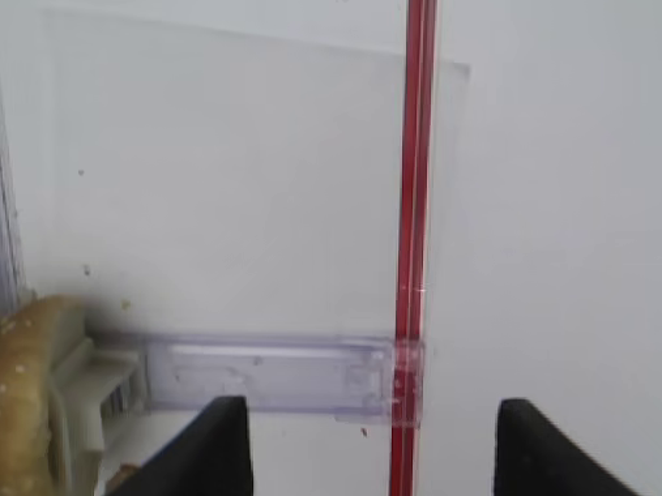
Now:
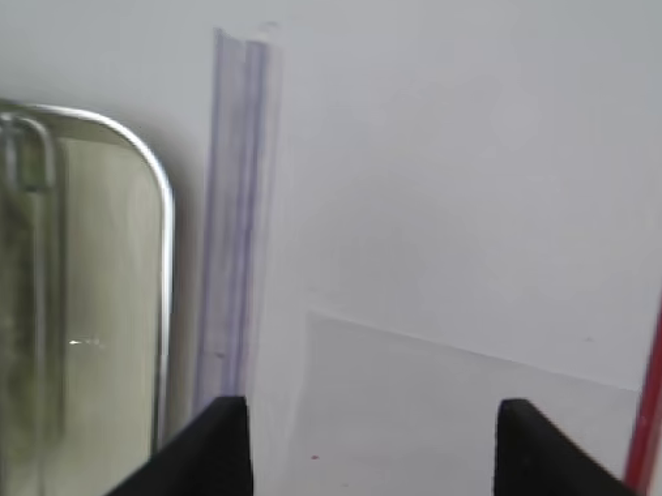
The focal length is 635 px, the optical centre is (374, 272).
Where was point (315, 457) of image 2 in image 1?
[83, 174]
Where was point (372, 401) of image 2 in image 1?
[130, 105]
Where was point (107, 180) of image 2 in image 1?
out of view
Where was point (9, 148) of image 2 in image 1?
out of view
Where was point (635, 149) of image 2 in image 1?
out of view
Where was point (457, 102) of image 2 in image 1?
out of view
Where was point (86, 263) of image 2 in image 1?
out of view
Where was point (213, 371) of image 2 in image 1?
out of view
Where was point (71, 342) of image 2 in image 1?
out of view
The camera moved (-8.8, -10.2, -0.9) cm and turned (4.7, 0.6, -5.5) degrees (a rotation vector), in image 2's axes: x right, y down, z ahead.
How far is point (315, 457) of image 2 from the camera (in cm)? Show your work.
Match in image 1: (83, 174)
Lens distortion: small
Without the rotation = (83, 174) rotated by (-4.7, -0.6, 5.5) degrees = (86, 199)
Parallax in y = 199 - 457 = -258 px
Pixels from centre = 199 - 272 = -73 px
Depth = (focal length · move down - pixels from centre · move ahead) / parallax = (635 · (-10.2) - (-73) · (-0.9)) / (-258) = (-6477 - 65.7) / (-258) = -6542.7 / (-258) = 25.4 cm
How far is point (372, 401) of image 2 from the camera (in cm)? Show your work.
Match in image 1: (130, 105)
Lens distortion: small
Without the rotation = (130, 105) rotated by (-4.7, -0.6, 5.5) degrees = (142, 137)
Parallax in y = 137 - 401 = -264 px
Pixels from centre = 137 - 272 = -135 px
Depth = (focal length · move down - pixels from centre · move ahead) / parallax = (635 · (-10.2) - (-135) · (-0.9)) / (-264) = (-6477 - 121.5) / (-264) = -6598.5 / (-264) = 25.0 cm
